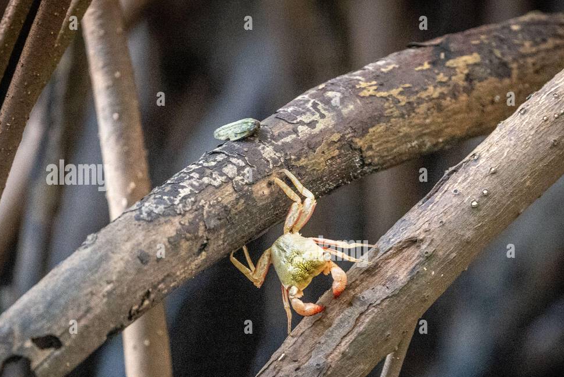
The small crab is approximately 5.3 cm in width.
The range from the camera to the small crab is 30.5 cm.
